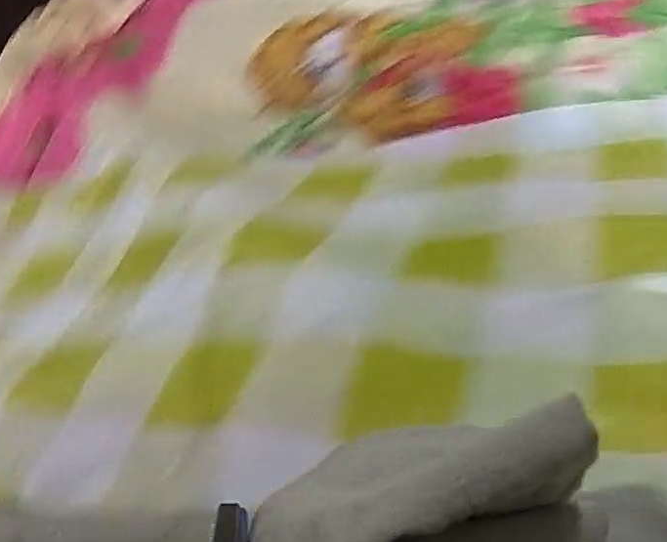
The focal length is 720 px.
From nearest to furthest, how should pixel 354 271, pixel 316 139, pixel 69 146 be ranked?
pixel 354 271 → pixel 316 139 → pixel 69 146

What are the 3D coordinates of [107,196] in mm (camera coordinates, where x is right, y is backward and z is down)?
(-189, -594, -65)

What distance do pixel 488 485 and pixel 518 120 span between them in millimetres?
462

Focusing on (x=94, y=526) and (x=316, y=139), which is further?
(x=316, y=139)

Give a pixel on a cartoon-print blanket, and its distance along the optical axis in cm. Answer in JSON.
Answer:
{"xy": [402, 64], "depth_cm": 63.4}

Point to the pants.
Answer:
[439,474]

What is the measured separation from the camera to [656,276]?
0.332 metres

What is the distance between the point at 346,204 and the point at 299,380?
0.190m

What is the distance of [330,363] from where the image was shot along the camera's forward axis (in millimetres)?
341

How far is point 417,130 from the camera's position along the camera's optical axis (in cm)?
56.0

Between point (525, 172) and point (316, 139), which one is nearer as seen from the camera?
point (525, 172)

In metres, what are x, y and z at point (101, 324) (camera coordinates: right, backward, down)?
(-0.145, -0.439, 0.032)

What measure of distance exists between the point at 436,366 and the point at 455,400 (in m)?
0.025

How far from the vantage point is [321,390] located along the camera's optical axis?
0.329 metres

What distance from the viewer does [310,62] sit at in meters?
0.718

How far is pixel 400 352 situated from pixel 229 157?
341mm

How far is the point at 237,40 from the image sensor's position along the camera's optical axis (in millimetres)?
844

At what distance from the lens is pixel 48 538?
0.307 m

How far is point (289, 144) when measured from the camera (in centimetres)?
63.7
